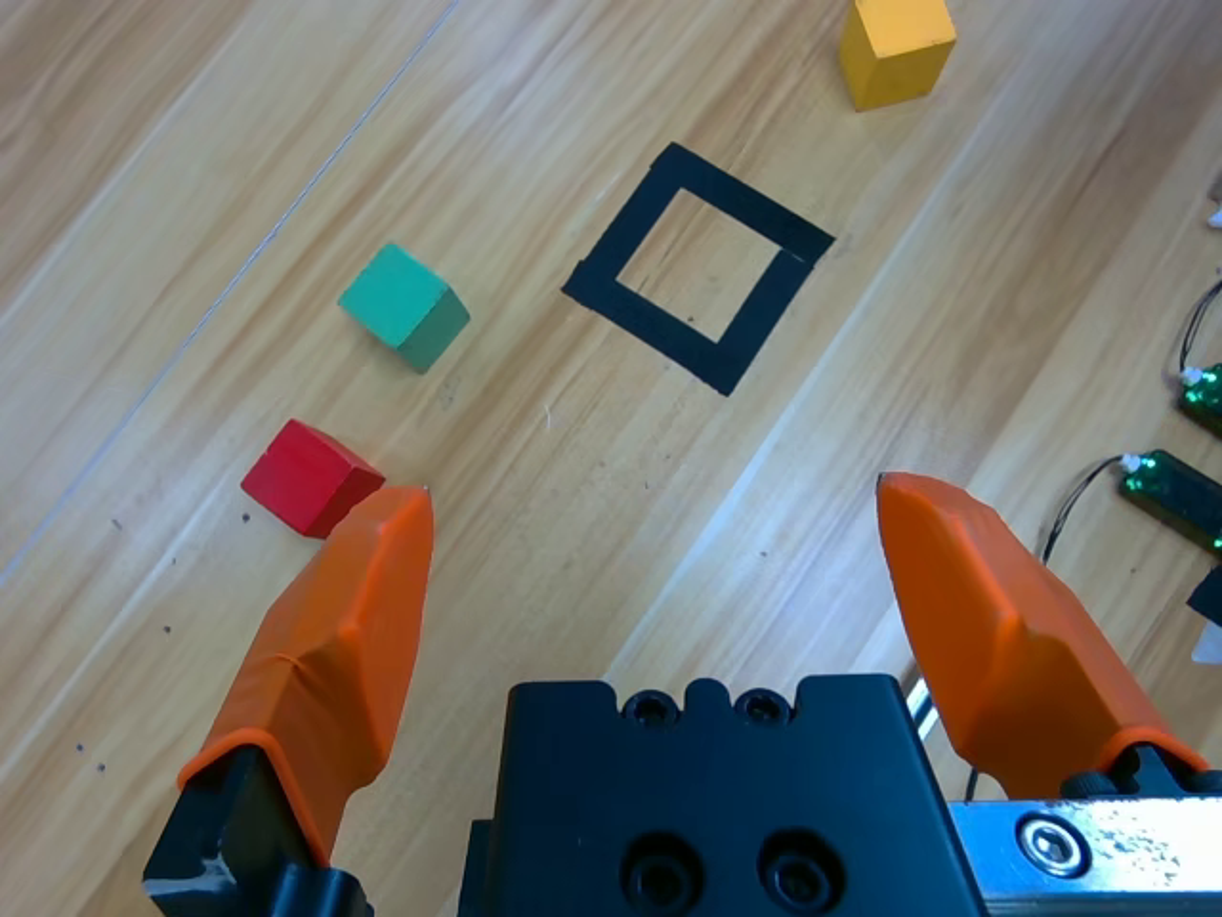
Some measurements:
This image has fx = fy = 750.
lens-to-yellow cube at pixel (898, 42) distance (centimeters): 36
object width the teal-green cube at pixel (401, 300) (centimeters): 5
